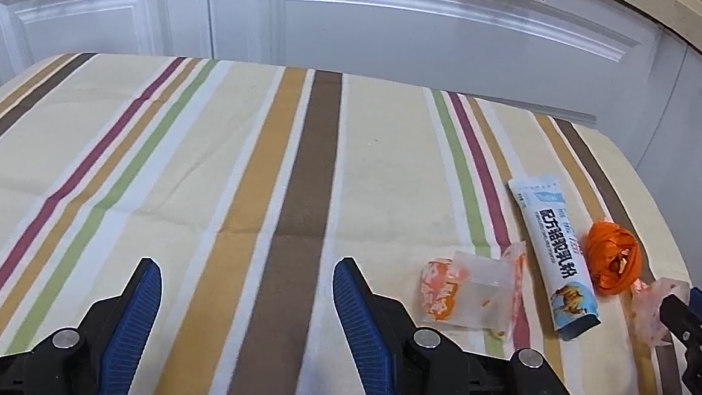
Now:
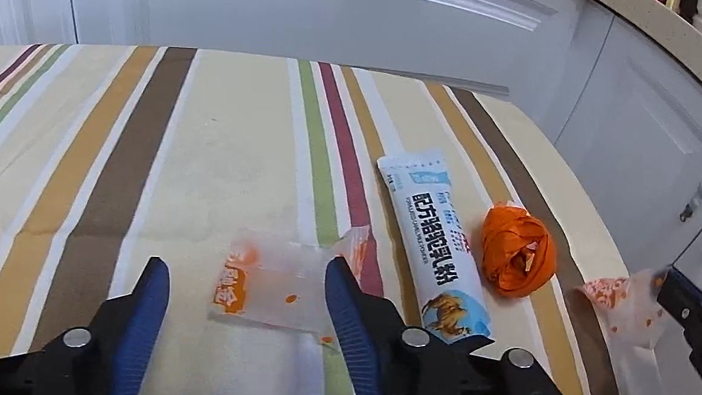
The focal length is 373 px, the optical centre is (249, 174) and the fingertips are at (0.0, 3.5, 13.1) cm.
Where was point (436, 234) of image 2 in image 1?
[559, 240]
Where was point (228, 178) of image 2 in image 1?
[397, 192]
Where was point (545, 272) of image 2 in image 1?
[634, 274]
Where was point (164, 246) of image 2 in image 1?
[358, 247]
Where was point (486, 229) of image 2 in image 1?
[590, 240]
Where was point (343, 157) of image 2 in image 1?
[482, 178]
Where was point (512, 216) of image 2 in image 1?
[610, 229]
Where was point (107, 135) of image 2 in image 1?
[285, 148]
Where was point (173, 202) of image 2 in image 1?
[358, 210]
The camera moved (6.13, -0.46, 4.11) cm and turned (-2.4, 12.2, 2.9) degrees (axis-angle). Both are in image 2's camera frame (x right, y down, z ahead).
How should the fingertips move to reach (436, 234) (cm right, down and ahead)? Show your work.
In image 1: (559, 240)
Lens distortion: too large to triangulate
Depth ≈ 16.2 cm
Right of the camera ≈ 9.0 cm
Down from the camera ≈ 2.9 cm
Offset = (right, down, depth) - fingertips = (9.0, 2.9, 16.2) - (0.0, 3.5, 13.1) = (9.0, -0.6, 3.1) cm
Between the fingers? no
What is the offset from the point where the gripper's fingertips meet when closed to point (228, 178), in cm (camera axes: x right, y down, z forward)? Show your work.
In image 1: (397, 192)
Lens distortion: too large to triangulate
Depth ≈ 21.5 cm
Right of the camera = (x - centre x) * depth / focal length = (228 - 249) * 21.5 / 373 = -1.2 cm
Down from the camera = (y - centre y) * depth / focal length = (178 - 174) * 21.5 / 373 = 0.2 cm
Offset = (right, down, depth) - fingertips = (-1.2, 0.2, 21.5) - (0.0, 3.5, 13.1) = (-1.2, -3.3, 8.4) cm
Between the fingers? no
